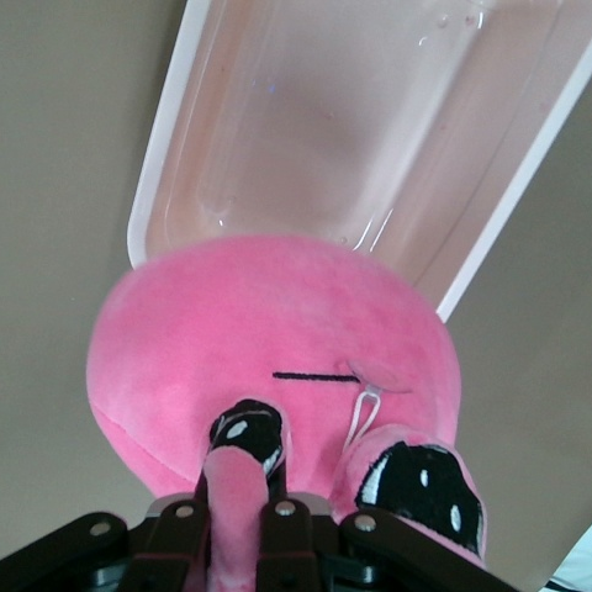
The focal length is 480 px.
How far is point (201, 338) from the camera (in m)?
0.20
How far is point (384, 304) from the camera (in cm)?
21.6
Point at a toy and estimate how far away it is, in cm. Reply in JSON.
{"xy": [248, 354], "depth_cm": 19.2}
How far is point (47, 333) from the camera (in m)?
0.51
